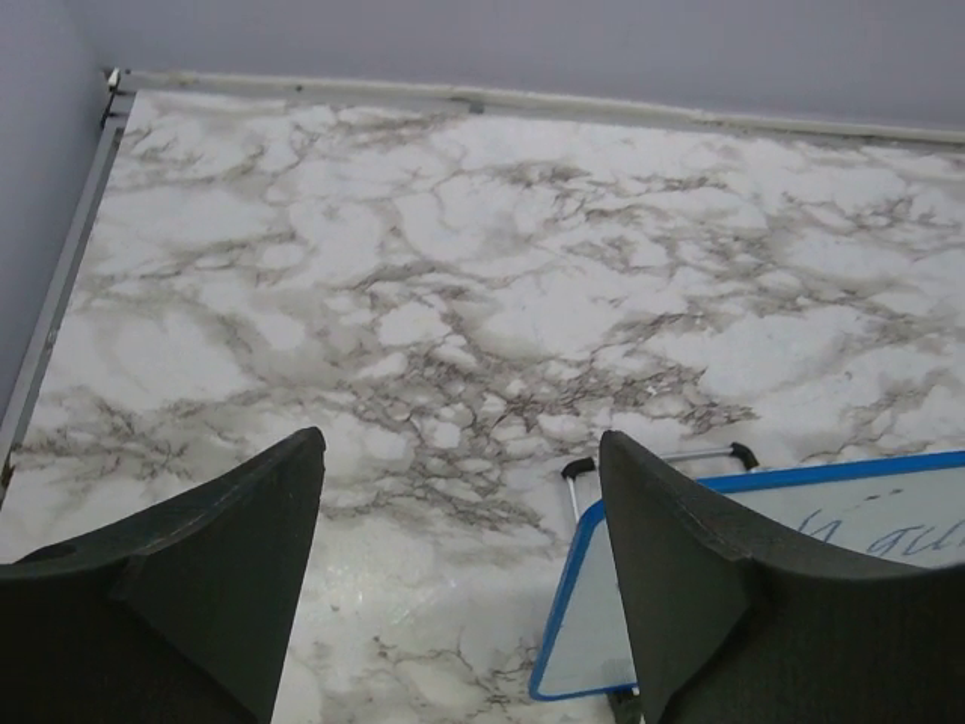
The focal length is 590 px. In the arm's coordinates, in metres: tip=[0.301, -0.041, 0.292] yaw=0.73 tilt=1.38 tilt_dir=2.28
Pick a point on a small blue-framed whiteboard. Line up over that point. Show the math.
Small blue-framed whiteboard: at (896, 509)
Spot straight below the gripper: (426, 597)
Error right in the picture ≈ 0.201 m
Error up in the picture ≈ 0.015 m
Picture right, in the arm's axes = (cos(yaw), sin(yaw)) = (cos(0.73), sin(0.73)) = (0.745, 0.667)
Picture up, in the arm's axes = (-sin(yaw), cos(yaw)) = (-0.667, 0.745)
Move = error right · picture right + error up · picture up = 0.201 · (0.745, 0.667) + 0.015 · (-0.667, 0.745) = (0.140, 0.145) m
Goal = tip + move = (0.301, -0.041) + (0.140, 0.145) = (0.441, 0.104) m
Length of the move = √(0.140² + 0.145²) = 0.202 m
Lined up before moving (within 0.02 m)? 0.202 ≥ 0.02, so no
